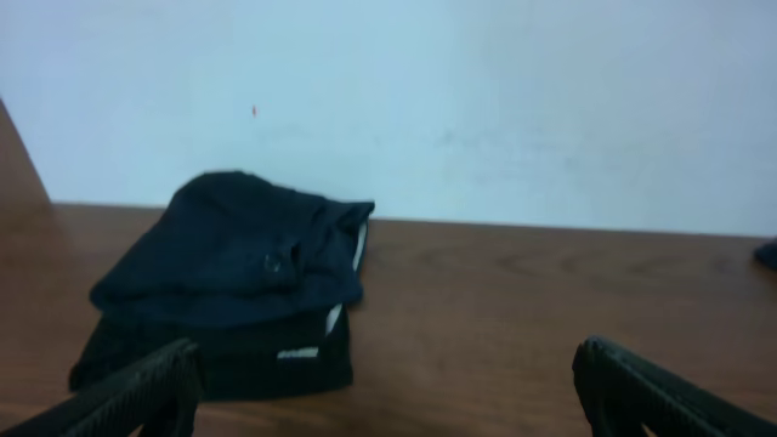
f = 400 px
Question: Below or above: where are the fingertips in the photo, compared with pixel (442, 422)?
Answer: above

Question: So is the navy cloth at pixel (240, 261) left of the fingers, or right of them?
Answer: left

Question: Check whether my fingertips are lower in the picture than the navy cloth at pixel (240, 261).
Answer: yes

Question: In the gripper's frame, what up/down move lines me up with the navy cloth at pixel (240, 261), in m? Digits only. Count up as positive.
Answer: -0.141

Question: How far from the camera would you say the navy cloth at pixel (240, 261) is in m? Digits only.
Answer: 0.396

